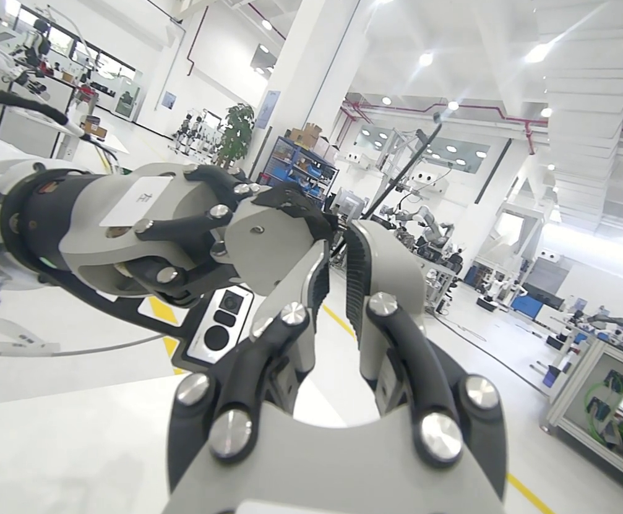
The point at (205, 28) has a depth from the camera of 633 centimetres.
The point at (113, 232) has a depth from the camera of 14 centimetres.
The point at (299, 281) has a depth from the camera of 10 centimetres.
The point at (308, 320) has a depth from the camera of 9 centimetres.
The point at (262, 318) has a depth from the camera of 9 centimetres.
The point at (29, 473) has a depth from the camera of 28 centimetres.
